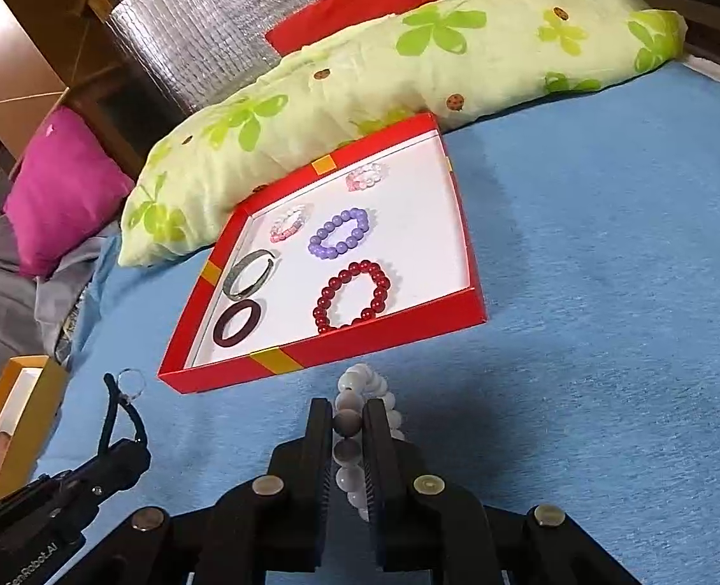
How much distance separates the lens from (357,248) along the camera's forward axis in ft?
1.047

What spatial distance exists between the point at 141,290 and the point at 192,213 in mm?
203

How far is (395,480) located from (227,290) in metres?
0.339

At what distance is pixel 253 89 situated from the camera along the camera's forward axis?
25.81 inches

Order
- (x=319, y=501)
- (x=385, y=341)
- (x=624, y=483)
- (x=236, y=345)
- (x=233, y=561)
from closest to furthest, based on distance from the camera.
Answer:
(x=233, y=561)
(x=319, y=501)
(x=624, y=483)
(x=385, y=341)
(x=236, y=345)

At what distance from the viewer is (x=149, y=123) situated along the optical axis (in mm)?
953

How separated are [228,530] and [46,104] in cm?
120.1

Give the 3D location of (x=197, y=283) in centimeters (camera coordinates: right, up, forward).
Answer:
(-16.7, 1.0, 37.8)

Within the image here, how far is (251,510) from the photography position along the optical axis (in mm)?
64

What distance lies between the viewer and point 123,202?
30.89 inches

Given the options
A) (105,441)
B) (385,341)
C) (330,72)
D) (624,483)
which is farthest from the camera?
(330,72)

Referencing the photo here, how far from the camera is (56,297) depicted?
643 mm

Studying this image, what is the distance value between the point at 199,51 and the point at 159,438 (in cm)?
100.4

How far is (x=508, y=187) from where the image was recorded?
28.9cm

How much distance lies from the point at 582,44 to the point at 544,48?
48mm

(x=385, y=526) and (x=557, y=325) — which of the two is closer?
(x=385, y=526)

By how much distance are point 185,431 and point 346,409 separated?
8.72 inches

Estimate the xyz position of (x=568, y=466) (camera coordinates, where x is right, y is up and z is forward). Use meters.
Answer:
(0.091, -0.074, 0.141)

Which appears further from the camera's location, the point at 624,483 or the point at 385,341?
the point at 385,341

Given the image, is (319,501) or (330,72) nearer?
(319,501)

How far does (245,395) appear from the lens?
273 millimetres

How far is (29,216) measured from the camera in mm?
688

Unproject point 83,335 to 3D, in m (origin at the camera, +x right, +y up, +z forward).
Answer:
(-0.503, -0.074, 0.583)
